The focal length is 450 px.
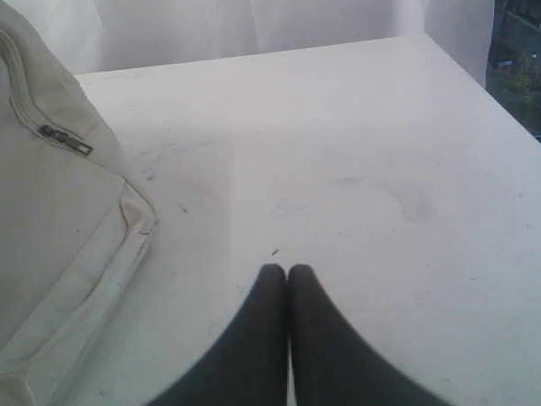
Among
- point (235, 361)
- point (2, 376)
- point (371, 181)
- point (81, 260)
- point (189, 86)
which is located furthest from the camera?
point (189, 86)

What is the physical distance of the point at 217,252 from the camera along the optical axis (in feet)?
1.201

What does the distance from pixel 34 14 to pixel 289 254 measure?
0.615 m

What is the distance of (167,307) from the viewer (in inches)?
12.87

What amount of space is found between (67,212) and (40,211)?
22 millimetres

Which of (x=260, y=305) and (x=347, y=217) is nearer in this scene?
(x=260, y=305)

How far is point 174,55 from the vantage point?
74.1 cm

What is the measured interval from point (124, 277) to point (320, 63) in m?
0.450

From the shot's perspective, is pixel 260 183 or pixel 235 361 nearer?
pixel 235 361

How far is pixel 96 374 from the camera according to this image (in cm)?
29.0

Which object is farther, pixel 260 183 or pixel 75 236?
pixel 260 183

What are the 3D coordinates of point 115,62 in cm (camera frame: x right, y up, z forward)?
(-25.6, 23.3, 74.7)

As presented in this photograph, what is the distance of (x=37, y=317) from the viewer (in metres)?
0.279

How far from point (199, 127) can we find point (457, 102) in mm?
306

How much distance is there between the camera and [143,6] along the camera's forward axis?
0.692m

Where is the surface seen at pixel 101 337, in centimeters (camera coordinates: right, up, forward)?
(-11.2, -8.9, 31.1)

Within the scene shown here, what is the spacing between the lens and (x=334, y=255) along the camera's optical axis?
350mm

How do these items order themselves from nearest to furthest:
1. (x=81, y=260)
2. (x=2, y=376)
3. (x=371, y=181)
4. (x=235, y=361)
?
1. (x=235, y=361)
2. (x=2, y=376)
3. (x=81, y=260)
4. (x=371, y=181)

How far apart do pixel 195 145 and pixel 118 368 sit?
0.885 feet

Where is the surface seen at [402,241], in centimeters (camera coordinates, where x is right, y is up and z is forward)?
(10.3, -3.0, 35.5)

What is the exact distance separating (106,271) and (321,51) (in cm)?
50.8

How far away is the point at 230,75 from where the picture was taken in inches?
25.93

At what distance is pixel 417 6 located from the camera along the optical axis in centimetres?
70.4
